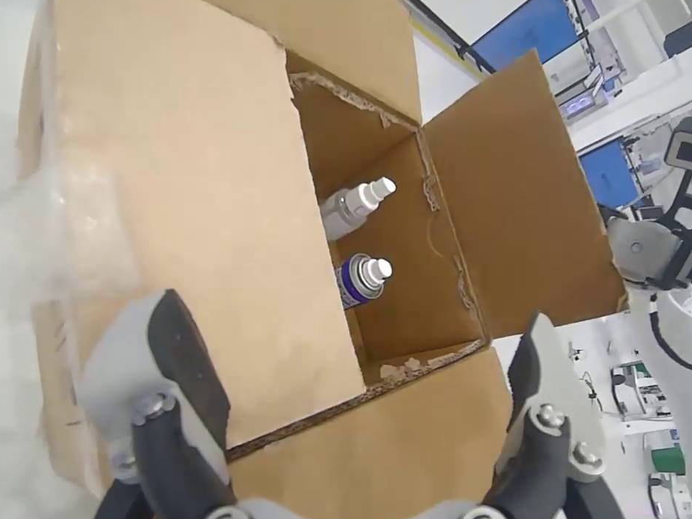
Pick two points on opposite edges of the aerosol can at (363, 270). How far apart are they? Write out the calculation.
Physical size ~ 4.4 cm
Opposite edges: (357, 253), (373, 299)
Size in pixels = sqrt((373 - 357)**2 + (299 - 253)**2) = 49 px
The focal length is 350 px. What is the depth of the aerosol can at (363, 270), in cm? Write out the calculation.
Depth = focal length * physical size / size in pixels = 350 * 4.4 / 49 = 31.4 cm
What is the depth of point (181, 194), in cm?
15.2
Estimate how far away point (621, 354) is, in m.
4.495
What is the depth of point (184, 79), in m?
0.168
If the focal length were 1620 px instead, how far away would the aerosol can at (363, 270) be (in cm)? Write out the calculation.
Depth = focal length * physical size / size in pixels = 1620 * 4.4 / 49 = 145.5 cm
